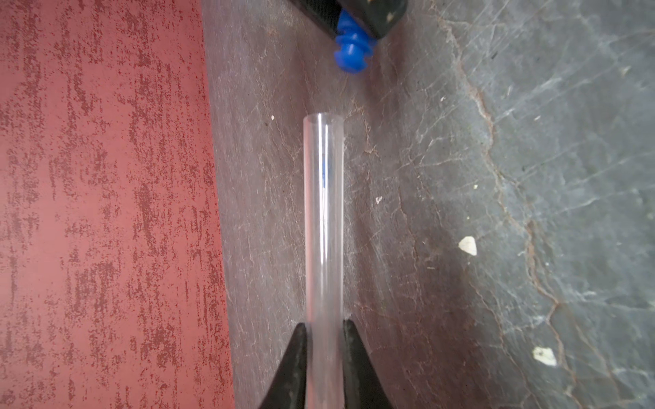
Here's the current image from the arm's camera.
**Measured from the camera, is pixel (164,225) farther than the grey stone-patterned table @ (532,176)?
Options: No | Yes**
Yes

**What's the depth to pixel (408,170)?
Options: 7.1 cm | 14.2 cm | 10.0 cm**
14.2 cm

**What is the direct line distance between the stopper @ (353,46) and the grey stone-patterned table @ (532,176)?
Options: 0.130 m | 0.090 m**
0.090 m

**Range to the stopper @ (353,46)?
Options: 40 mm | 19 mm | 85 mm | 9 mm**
85 mm

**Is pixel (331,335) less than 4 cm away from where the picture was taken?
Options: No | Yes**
No

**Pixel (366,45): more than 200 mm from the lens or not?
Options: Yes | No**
No

